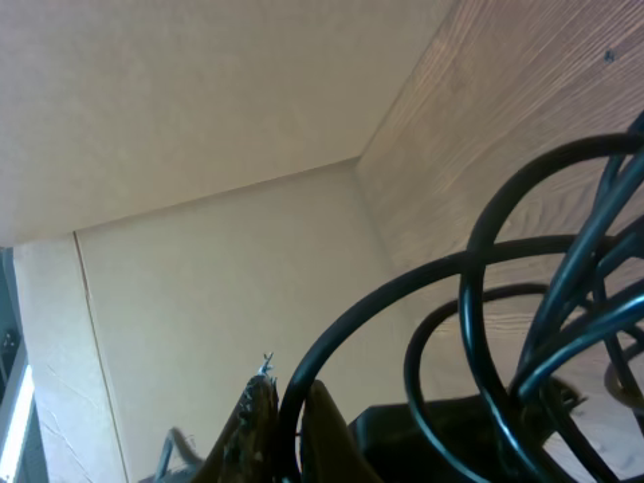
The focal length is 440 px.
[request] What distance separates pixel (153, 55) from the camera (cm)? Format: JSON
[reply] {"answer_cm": 42.5}
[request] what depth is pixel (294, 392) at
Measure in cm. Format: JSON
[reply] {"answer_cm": 8.8}
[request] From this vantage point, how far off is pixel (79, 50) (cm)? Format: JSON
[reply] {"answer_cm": 38.1}
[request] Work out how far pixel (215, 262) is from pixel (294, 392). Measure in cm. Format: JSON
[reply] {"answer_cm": 91.9}
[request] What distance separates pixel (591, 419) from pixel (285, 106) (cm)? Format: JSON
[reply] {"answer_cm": 56.4}
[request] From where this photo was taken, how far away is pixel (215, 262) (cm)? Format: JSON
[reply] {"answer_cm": 97.6}
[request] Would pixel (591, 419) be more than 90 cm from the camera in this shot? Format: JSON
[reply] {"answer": false}
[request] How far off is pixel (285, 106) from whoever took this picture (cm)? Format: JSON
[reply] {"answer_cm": 63.5}
